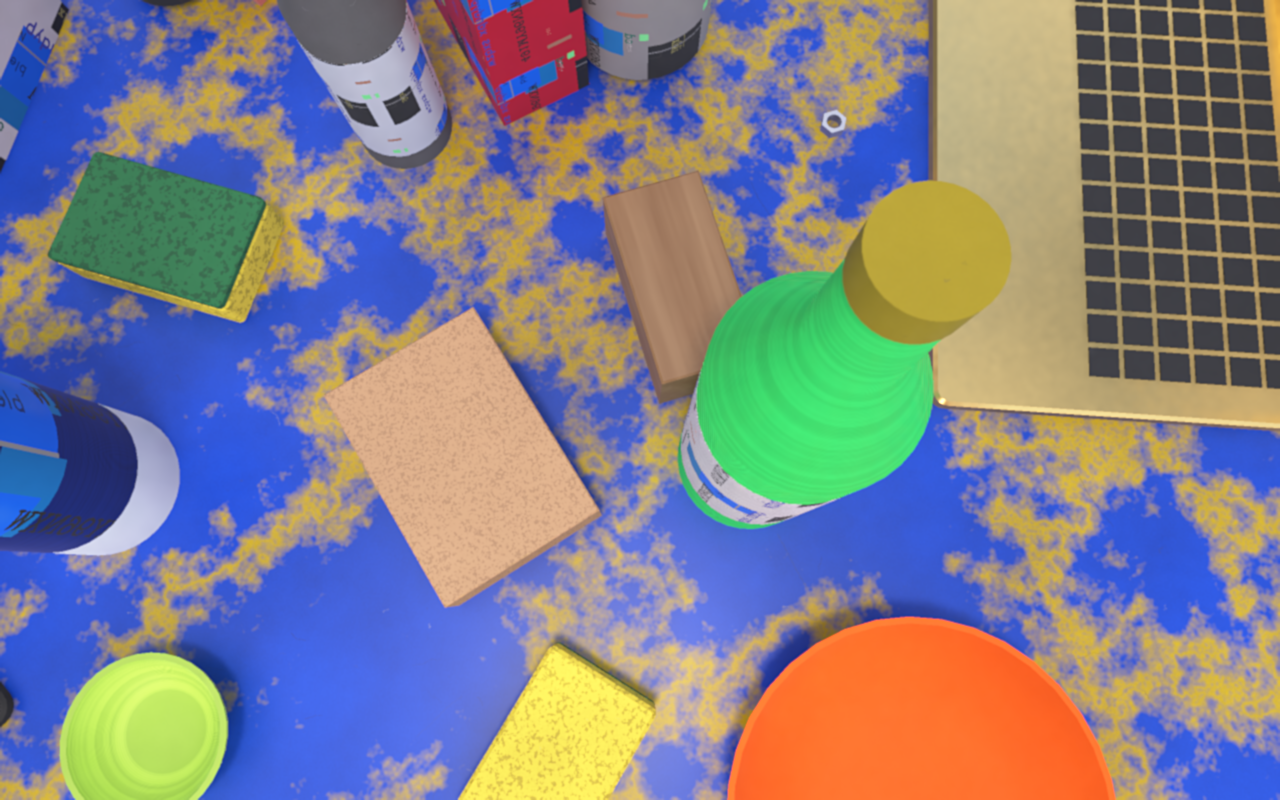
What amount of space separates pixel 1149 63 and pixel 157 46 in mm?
584

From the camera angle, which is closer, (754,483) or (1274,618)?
(754,483)

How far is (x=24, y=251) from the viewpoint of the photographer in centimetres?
49.1

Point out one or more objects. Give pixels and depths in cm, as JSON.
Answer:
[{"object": "nut", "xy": [836, 118], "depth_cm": 50.6}, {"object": "laptop", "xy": [1116, 205], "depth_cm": 48.7}]

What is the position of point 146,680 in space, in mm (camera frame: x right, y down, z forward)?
(-248, 141, 436)

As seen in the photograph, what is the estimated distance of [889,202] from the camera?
0.18 meters

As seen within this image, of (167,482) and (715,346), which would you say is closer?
(715,346)

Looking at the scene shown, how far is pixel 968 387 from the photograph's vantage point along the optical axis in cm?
46.5

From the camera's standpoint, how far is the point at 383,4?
38.3 cm

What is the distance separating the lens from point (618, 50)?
0.48 metres

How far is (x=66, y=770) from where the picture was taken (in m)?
0.41

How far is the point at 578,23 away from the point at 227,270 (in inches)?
8.87

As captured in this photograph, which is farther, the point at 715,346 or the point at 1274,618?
the point at 1274,618

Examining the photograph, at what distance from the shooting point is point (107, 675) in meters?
0.42

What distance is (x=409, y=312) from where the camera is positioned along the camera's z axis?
0.48m

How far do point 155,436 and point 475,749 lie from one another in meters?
0.23

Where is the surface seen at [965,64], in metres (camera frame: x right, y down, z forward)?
(0.189, -0.195, 0.504)

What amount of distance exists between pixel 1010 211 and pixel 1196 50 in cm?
15.4
